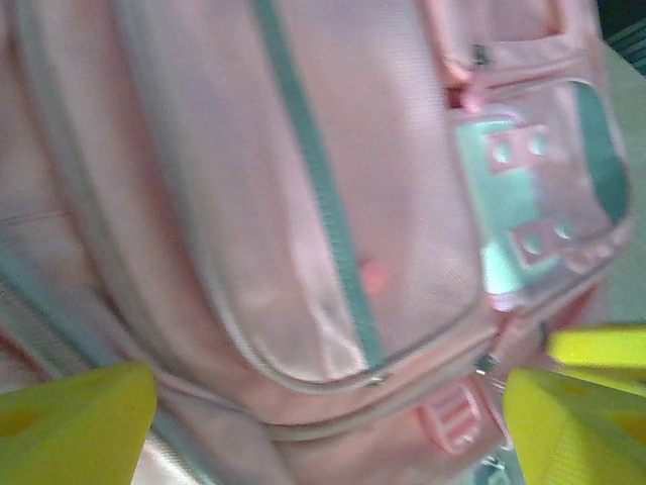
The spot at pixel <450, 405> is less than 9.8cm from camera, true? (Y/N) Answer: N
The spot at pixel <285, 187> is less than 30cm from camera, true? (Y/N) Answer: Y
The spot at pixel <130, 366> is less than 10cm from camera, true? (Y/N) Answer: Y
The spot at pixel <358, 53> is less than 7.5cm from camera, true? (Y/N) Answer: N
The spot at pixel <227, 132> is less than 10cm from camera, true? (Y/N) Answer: N
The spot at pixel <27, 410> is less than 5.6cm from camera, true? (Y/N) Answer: N
